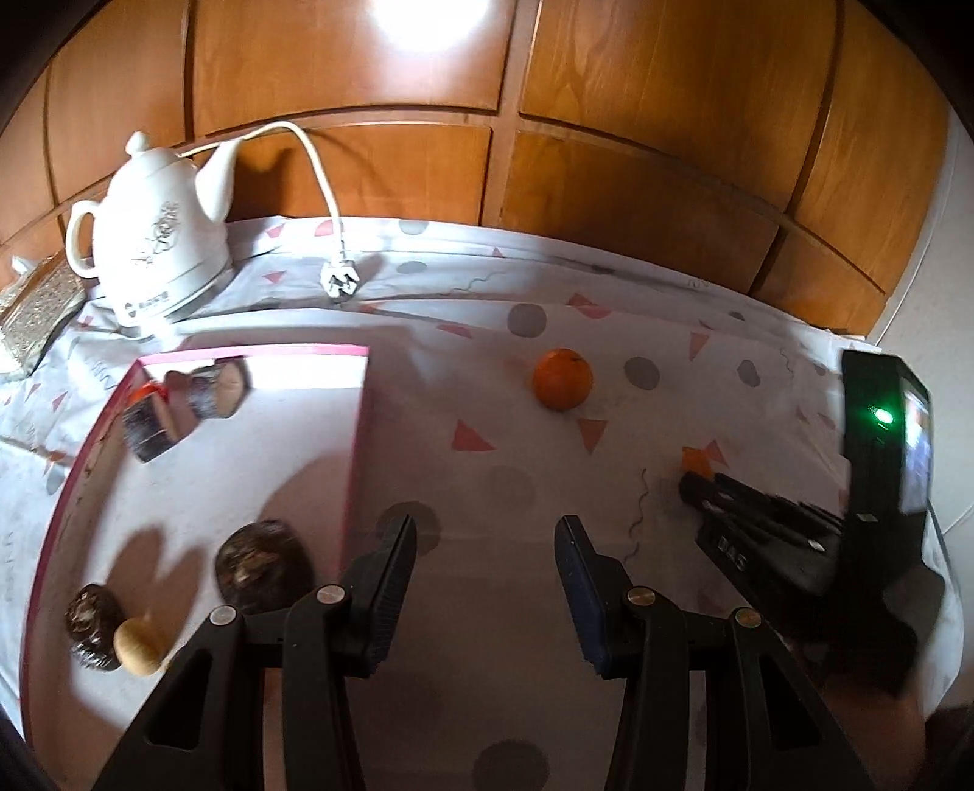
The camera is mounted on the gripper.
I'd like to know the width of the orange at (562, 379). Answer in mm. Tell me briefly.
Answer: The orange at (562, 379) has a width of 40 mm.
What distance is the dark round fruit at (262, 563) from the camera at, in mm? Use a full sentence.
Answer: The dark round fruit at (262, 563) appears at a camera distance of 115 mm.
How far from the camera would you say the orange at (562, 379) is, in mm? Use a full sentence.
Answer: In camera coordinates, the orange at (562, 379) has a depth of 220 mm.
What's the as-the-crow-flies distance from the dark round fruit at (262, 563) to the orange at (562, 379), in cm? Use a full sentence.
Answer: The Euclidean distance from the dark round fruit at (262, 563) to the orange at (562, 379) measures 18.5 cm.
